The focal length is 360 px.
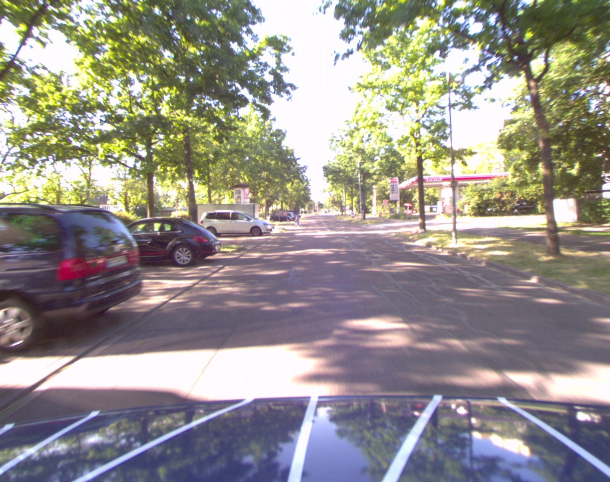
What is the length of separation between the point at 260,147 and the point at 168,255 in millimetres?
32486

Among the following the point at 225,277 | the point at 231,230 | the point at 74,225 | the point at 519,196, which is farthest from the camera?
the point at 519,196

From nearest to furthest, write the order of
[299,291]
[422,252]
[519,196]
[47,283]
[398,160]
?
[47,283] < [299,291] < [422,252] < [519,196] < [398,160]

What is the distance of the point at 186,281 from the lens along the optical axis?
9.40m

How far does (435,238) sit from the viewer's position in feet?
56.1

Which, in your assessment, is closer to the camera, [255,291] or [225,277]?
[255,291]

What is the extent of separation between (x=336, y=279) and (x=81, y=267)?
5207 millimetres

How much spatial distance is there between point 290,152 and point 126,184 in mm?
21450

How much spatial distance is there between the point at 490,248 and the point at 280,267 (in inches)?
285

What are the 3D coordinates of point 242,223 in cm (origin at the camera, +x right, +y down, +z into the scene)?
(-399, -119, 2380)

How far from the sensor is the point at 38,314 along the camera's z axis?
4.34 metres

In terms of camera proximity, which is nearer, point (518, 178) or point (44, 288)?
point (44, 288)

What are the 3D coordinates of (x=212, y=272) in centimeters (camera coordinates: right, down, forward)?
(-259, 87, 1052)

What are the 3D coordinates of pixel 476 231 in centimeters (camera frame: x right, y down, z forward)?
(960, -55, 2006)

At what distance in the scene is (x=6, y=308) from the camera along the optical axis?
4561mm

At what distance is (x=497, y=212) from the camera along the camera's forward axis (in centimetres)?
3609

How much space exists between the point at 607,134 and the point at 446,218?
1691 cm

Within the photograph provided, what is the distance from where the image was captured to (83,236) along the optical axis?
480 centimetres

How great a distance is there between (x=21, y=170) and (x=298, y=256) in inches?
729

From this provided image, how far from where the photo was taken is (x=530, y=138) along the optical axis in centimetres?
1882

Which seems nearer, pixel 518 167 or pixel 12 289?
pixel 12 289

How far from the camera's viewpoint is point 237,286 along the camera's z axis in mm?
8582

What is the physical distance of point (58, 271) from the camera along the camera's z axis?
14.3ft
